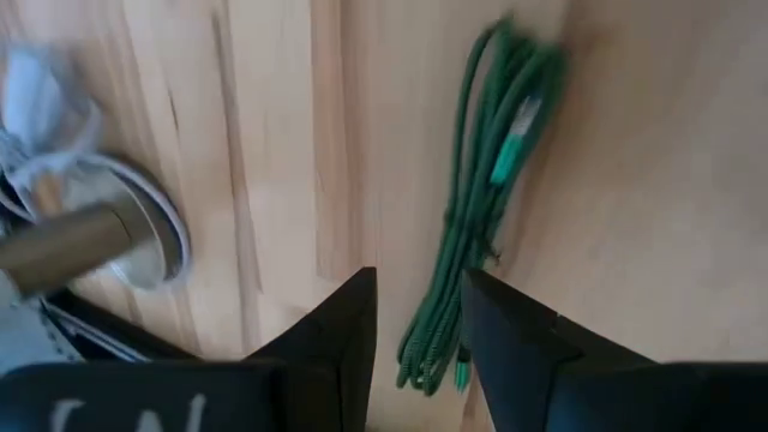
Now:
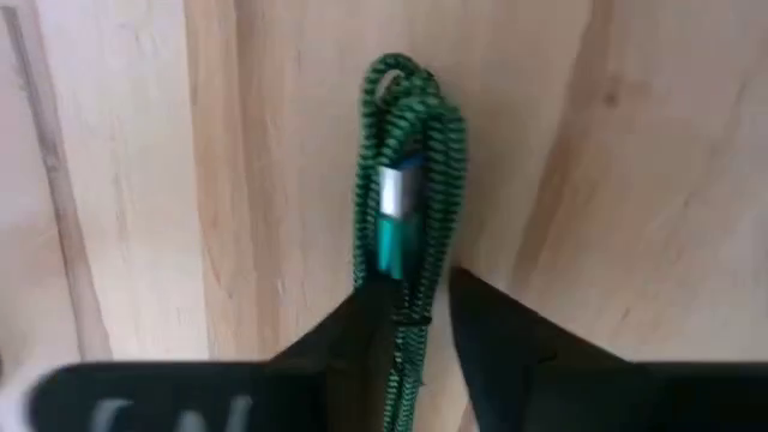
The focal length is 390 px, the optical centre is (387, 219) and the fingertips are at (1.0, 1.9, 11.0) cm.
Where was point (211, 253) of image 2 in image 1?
[320, 170]
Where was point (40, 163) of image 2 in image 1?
[222, 112]
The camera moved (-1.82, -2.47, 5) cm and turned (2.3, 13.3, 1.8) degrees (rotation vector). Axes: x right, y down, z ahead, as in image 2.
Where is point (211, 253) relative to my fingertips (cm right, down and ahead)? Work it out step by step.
Same point in image 1: (320, 170)
Lens distortion: small
Without the rotation = (320, 170) rotated by (-2.3, -13.3, -1.8) degrees = (220, 187)
Disparity in y = 187 - 253 = -66 px
Pixels from centre = 187 - 219 = -32 px
Depth = (focal length × move down - pixels from centre × move ahead) / disparity = (390 × (-2.47) - (-32) × 5) / (-66) = (-963.3 - (-160)) / (-66) = -803.3 / (-66) = 12.2 cm
Right of the camera = (x - centre x) × depth / focal length = (211 - 387) × 12.2 / 390 = -5.5 cm
Down from the camera = (y - centre y) × depth / focal length = (253 - 219) × 12.2 / 390 = 1.1 cm
Offset = (right, down, depth) - fingertips = (-5.5, 1.1, 12.2) - (1.0, 1.9, 11.0) = (-6.5, -0.8, 1.2) cm
Would the fingertips close on that exact spot? no
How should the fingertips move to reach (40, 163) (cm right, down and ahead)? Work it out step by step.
Same point in image 1: (222, 112)
Lens distortion: small
Without the rotation = (222, 112) rotated by (-2.3, -13.3, -1.8) degrees = (100, 122)
Disparity in x = 100 - 40 = 60 px
Pixels from centre = 100 - 387 = -287 px
Depth = (focal length × move right - pixels from centre × move ahead) / disparity = (390 × (-1.82) - (-287) × 5) / 60 = (-709.8 - (-1435)) / 60 = 725.2 / 60 = 12.1 cm
Right of the camera ≈ -10.9 cm
Down from the camera ≈ -1.8 cm
Offset = (right, down, depth) - fingertips = (-10.9, -1.8, 12.1) - (1.0, 1.9, 11.0) = (-11.9, -3.7, 1.1) cm
Would the fingertips close on that exact spot? no
